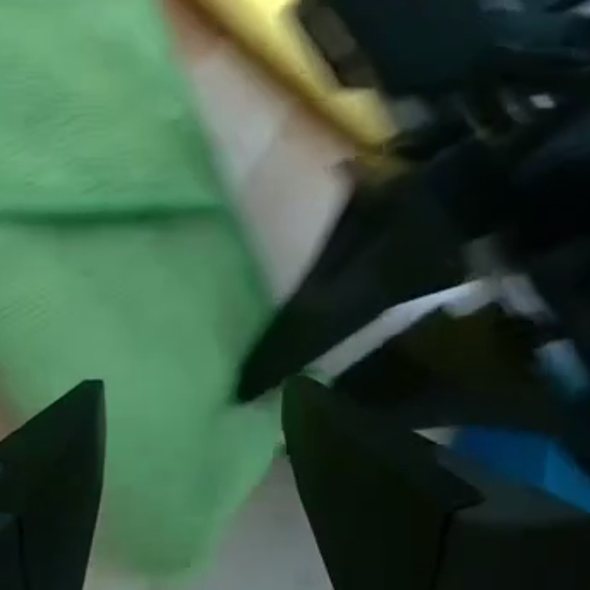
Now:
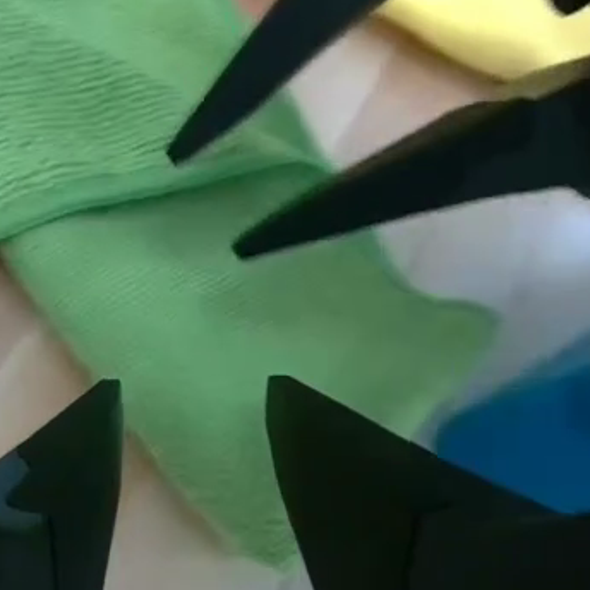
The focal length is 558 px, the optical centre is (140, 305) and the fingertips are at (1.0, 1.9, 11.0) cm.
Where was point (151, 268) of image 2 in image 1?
[64, 286]
